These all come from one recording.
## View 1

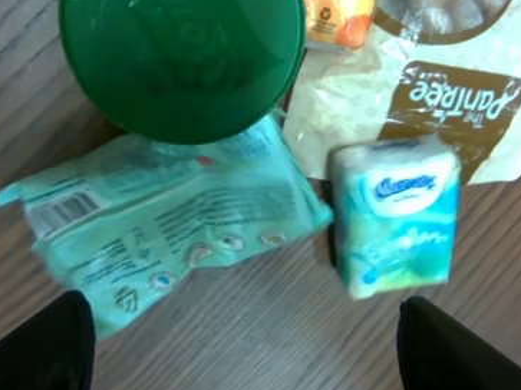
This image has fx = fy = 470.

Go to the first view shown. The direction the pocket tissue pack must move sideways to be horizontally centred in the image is left.
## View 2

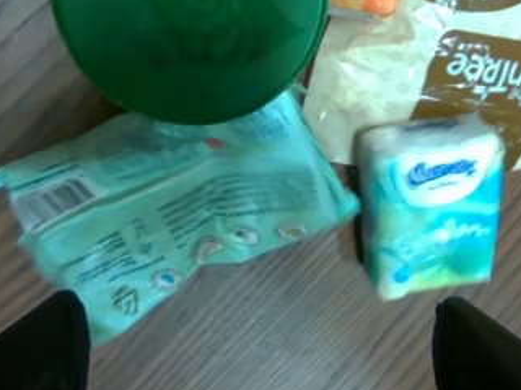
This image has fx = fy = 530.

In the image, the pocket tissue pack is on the right.
